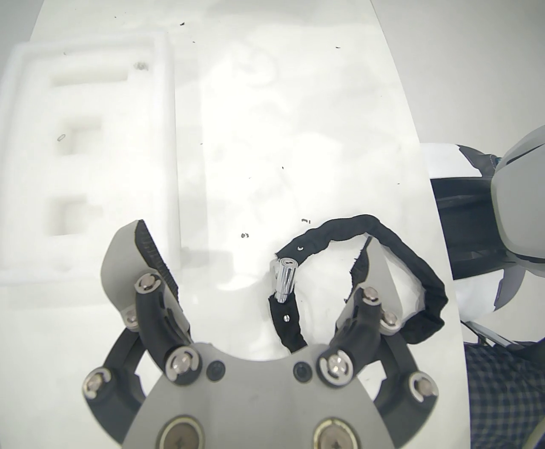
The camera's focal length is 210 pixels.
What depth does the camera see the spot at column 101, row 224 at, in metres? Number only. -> 0.201
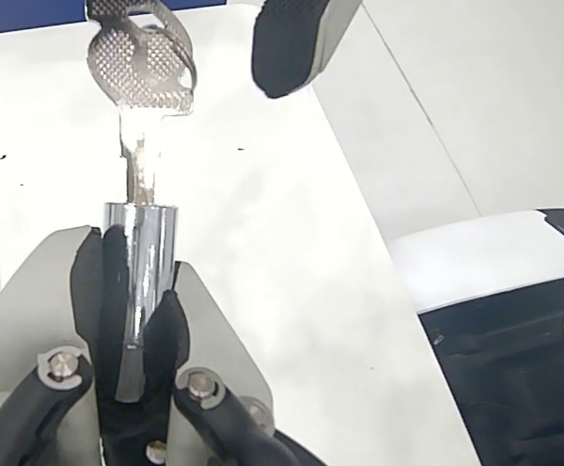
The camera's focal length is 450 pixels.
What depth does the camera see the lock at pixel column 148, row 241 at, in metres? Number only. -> 0.108
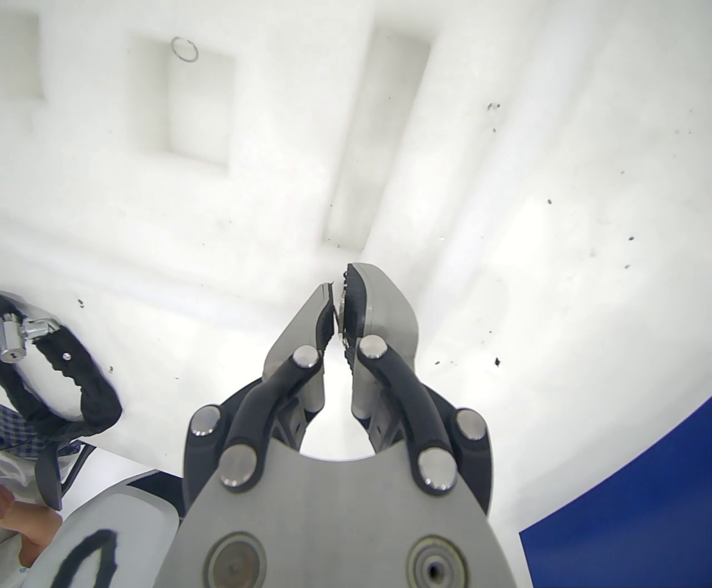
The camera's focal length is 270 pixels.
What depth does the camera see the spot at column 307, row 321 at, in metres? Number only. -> 0.103
